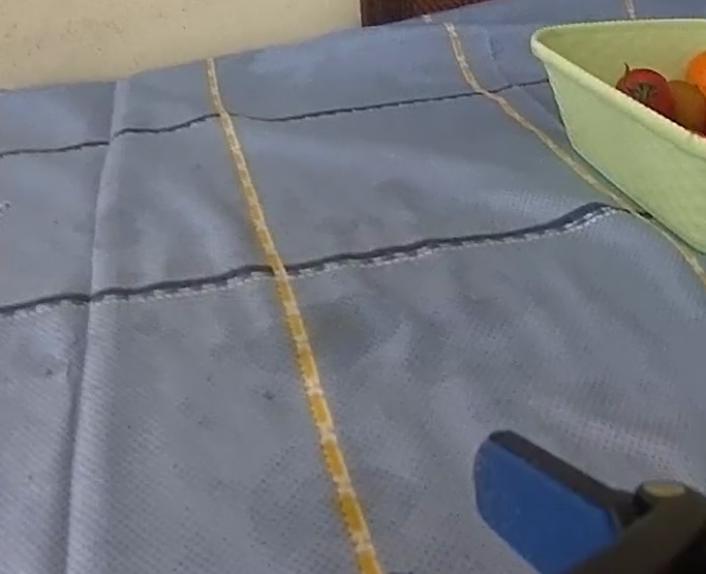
<question>what's the real distance the point at <606, 470> to the blue-clothed desk near <184, 337>
In centimetres, please. Digits only.</question>
<answer>14</answer>
<question>Looking at this photo, what's the depth of the blue-clothed desk near <184, 337> in centimetres? Digits only.</question>
<answer>26</answer>
<question>What depth would a depth sensor at the camera report for the point at <606, 470> in centimetres? Digits only.</question>
<answer>21</answer>
<question>Who's closer to the camera, the point at <228, 509> or the point at <75, 158>?</question>
<answer>point at <228, 509></answer>
<question>Can you tell how far the point at <549, 445> is from the camera in centimetres? Digits only.</question>
<answer>22</answer>
<question>how far away is the point at <379, 155> from the camera in this shot
In centimetres, please. Digits only.</question>
<answer>37</answer>
